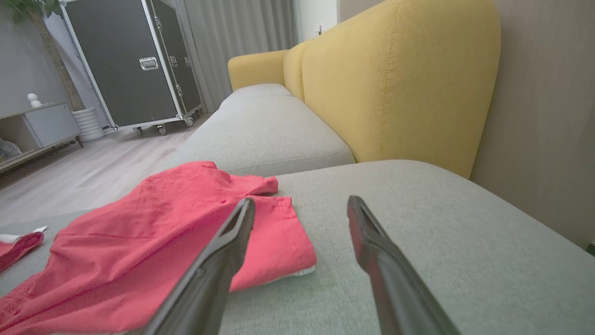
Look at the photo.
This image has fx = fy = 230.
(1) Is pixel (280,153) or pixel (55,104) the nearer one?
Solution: pixel (280,153)
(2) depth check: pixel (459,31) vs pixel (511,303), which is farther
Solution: pixel (459,31)
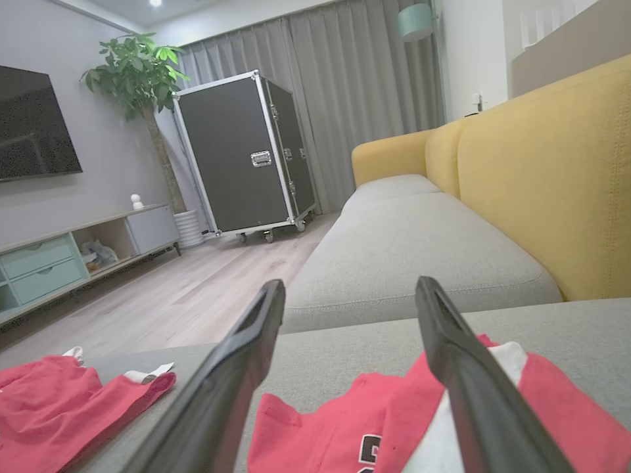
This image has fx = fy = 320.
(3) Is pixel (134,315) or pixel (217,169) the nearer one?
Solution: pixel (134,315)
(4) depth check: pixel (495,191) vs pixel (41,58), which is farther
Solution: pixel (41,58)
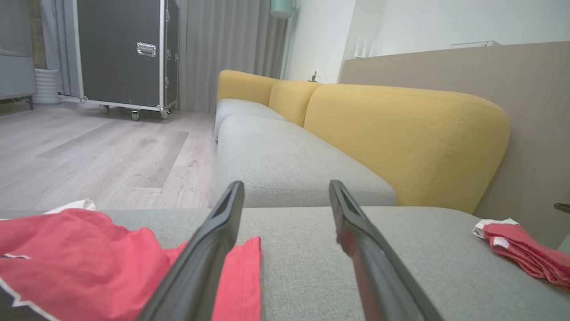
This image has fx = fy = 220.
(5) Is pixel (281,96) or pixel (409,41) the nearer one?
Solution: pixel (409,41)
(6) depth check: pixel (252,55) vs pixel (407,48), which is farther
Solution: pixel (252,55)
